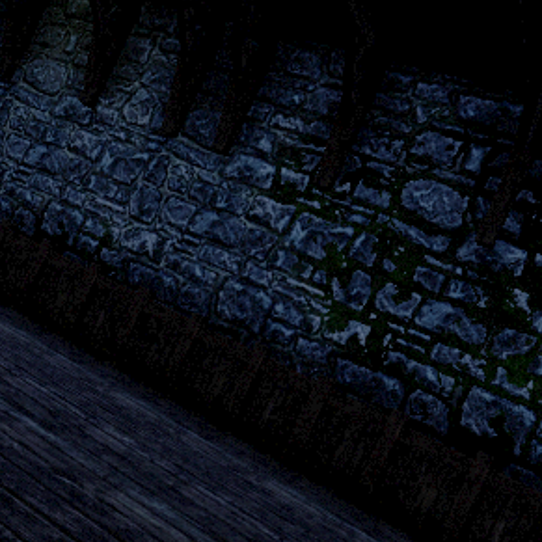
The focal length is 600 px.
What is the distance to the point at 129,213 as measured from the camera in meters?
9.21

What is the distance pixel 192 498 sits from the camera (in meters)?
4.16

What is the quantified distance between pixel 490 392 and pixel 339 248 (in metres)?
2.57

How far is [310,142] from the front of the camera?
815 centimetres

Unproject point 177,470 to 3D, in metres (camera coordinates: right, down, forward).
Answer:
(-0.71, 1.57, 4.65)

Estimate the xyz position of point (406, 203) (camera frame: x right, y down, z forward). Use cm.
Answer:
(168, -80, 726)

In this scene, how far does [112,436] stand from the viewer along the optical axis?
4847mm

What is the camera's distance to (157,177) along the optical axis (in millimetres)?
9160

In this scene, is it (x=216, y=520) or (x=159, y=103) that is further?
(x=159, y=103)

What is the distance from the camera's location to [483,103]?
283 inches

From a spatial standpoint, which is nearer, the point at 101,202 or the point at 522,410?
the point at 522,410

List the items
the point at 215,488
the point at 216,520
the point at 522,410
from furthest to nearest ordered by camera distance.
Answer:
the point at 522,410, the point at 215,488, the point at 216,520

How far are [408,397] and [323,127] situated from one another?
12.3 ft

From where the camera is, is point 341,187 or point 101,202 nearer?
point 341,187

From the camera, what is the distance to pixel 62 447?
413 centimetres

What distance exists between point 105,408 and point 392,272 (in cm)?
353

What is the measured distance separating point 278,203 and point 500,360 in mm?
3544

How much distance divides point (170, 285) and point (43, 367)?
2569 mm

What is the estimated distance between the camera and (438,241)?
6932mm

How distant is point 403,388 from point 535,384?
4.79ft

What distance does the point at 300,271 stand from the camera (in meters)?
7.65

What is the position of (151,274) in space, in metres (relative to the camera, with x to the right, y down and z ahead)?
(-1.60, 0.09, 8.70)

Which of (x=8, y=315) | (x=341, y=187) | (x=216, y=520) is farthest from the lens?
(x=8, y=315)
